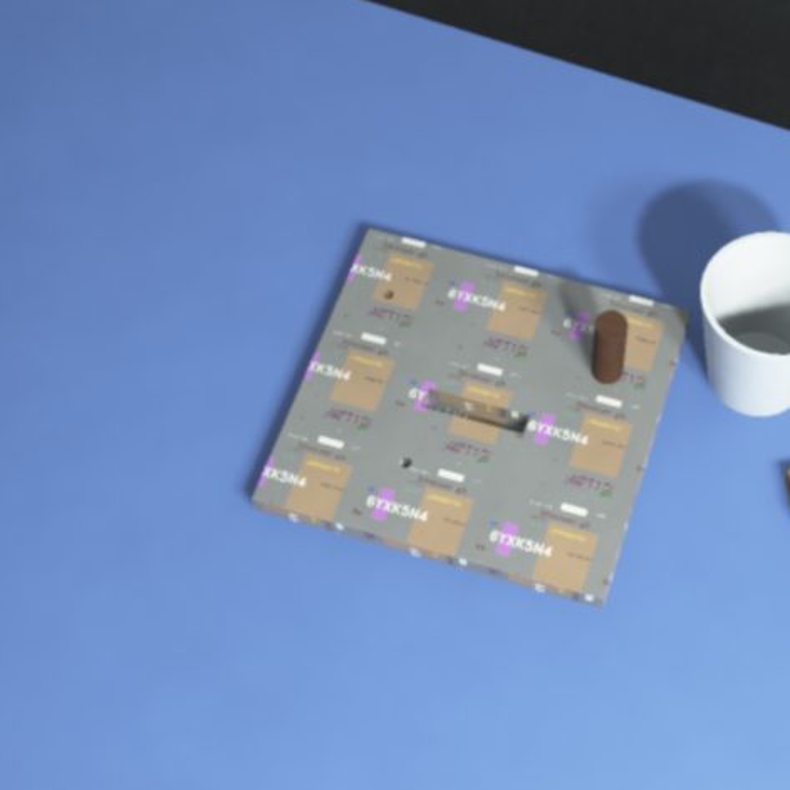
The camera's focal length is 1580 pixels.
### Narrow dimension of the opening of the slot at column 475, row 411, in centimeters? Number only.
1.3

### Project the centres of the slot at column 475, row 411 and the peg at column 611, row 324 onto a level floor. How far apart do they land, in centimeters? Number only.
8.2

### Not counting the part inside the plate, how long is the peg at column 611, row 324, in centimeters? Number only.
5.2

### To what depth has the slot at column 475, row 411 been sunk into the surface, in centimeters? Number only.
1.3

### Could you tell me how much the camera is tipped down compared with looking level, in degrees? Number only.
60

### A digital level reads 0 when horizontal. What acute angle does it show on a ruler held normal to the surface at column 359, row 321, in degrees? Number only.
90

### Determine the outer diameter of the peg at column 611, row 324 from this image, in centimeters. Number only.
1.9

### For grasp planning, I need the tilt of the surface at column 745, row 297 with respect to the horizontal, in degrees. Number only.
81

